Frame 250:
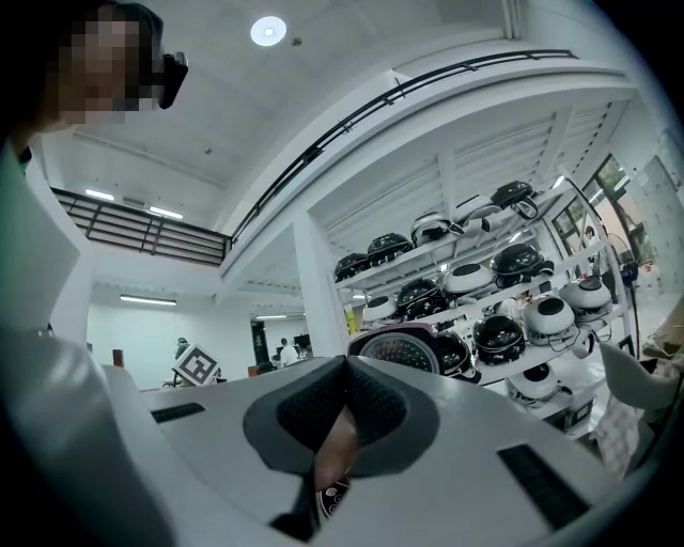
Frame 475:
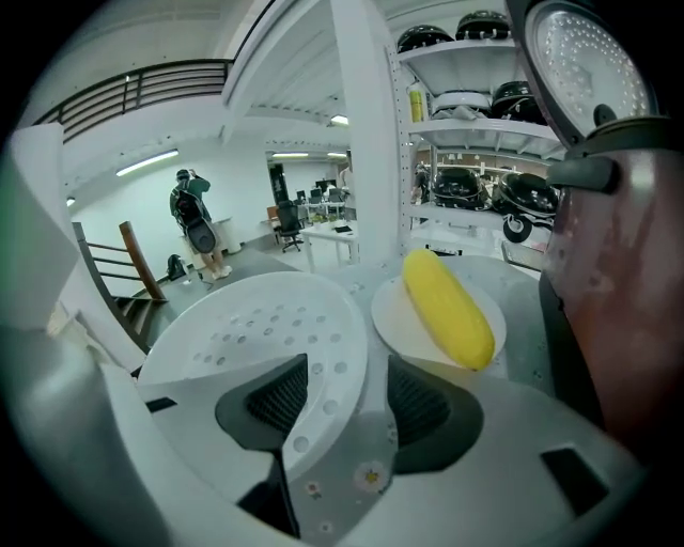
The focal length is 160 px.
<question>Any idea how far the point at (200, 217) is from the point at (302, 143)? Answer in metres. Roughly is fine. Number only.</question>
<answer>4.3</answer>
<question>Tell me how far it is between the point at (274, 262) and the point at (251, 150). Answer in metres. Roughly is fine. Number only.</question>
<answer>3.0</answer>
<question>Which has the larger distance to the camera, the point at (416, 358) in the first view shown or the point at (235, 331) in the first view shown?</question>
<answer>point at (235, 331) in the first view shown</answer>
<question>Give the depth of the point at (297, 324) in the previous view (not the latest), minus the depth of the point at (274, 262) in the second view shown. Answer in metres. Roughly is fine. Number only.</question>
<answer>4.4</answer>
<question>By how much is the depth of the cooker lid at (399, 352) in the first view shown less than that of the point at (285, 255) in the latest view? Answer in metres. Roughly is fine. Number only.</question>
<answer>2.9</answer>
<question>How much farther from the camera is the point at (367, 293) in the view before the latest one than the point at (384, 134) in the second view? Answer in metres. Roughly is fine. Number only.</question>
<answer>1.2</answer>
